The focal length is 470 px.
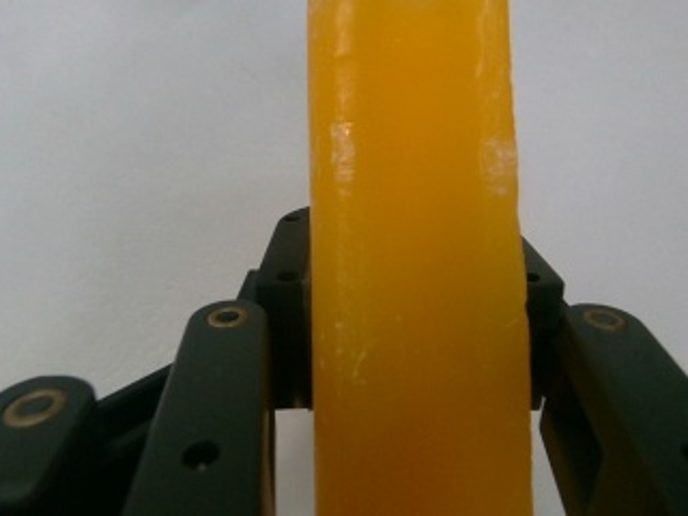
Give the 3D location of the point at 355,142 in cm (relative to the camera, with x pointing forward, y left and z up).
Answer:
(7.6, -0.2, 1.9)

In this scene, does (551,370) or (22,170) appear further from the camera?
(22,170)

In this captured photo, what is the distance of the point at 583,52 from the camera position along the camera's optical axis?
0.177m

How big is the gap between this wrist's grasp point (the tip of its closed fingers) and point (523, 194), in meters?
0.084

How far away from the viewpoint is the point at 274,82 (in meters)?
0.173

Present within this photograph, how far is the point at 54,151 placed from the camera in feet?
0.550

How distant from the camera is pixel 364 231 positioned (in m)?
0.074

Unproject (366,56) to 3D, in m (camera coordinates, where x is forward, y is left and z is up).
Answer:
(0.077, -0.004, 0.033)

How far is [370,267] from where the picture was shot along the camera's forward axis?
74mm

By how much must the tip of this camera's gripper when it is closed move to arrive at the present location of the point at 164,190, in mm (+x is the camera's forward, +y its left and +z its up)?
(58, 71, 19)

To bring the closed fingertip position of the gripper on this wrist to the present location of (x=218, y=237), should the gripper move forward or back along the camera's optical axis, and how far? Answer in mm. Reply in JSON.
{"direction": "forward", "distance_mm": 55}

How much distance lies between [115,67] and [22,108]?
0.035 m

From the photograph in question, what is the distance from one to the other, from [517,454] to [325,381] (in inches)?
1.28

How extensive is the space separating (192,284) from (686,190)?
0.595 feet

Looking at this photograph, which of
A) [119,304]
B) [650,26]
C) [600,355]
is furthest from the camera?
[650,26]

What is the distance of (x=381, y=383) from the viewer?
0.072 m

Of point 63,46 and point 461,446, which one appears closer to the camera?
point 461,446

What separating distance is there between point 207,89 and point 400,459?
14.9 cm

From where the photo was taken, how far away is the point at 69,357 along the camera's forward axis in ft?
0.506

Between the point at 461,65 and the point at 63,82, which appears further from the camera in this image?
the point at 63,82

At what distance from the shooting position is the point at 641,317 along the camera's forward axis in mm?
159

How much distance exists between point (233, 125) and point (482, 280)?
12.5 centimetres

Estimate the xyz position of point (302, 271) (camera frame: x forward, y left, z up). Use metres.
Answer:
(0.087, 0.008, -0.003)

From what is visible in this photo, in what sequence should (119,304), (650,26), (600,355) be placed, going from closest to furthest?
(600,355) → (119,304) → (650,26)

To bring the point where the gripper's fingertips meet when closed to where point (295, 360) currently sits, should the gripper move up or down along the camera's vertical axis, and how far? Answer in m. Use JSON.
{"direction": "down", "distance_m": 0.023}

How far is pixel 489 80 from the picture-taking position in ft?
0.253
